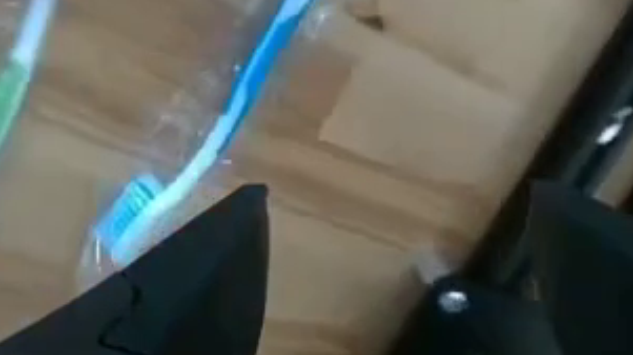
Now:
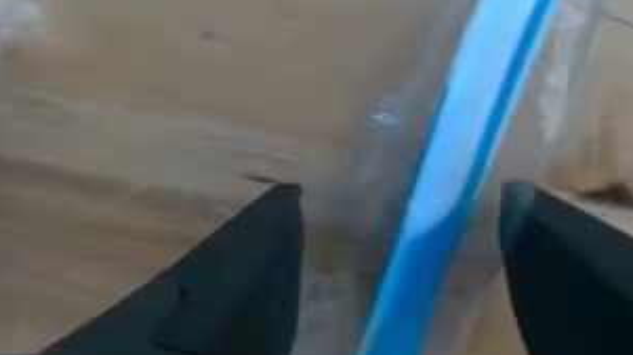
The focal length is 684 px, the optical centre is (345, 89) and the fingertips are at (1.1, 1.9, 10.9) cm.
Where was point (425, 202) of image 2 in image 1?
[288, 6]
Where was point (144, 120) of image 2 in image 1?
out of view
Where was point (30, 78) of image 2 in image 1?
out of view
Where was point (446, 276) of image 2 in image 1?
[288, 43]
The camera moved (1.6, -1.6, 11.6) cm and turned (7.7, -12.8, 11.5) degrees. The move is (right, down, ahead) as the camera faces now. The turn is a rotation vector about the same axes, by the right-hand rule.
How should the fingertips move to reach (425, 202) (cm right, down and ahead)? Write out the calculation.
In image 1: (288, 6)
Lens distortion: small
Without the rotation = (288, 6) rotated by (-7.7, 12.8, -11.5) degrees = (434, 96)
Disparity in y = 96 - 202 = -106 px
Pixels from centre = 96 - 89 = 7 px
Depth = (focal length * move down - pixels from centre * move ahead) / disparity = (684 * (-1.6) - 7 * 11.6) / (-106) = (-1094.4 - 81.2) / (-106) = -1175.6 / (-106) = 11.1 cm
Right of the camera = (x - centre x) * depth / focal length = (425 - 345) * 11.1 / 684 = 1.3 cm
Down from the camera = (y - centre y) * depth / focal length = (202 - 89) * 11.1 / 684 = 1.8 cm
Offset = (right, down, depth) - fingertips = (1.3, 1.8, 11.1) - (1.1, 1.9, 10.9) = (0.2, -0.1, 0.2) cm
If I closed now, would that point be between the fingertips? yes
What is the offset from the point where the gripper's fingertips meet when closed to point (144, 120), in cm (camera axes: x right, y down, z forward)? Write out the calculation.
In image 1: out of view, so can't triangulate
Estimated depth ~ 9.9 cm
Right of the camera = (x - centre x) * depth / focal length = (144 - 345) * 9.9 / 684 = -2.9 cm
Down from the camera = (y - centre y) * depth / focal length = (120 - 89) * 9.9 / 684 = 0.4 cm
Offset = (right, down, depth) - fingertips = (-2.9, 0.4, 9.9) - (1.1, 1.9, 10.9) = (-4.0, -1.5, -1.0) cm
If I closed now, would that point be between the fingertips? maybe
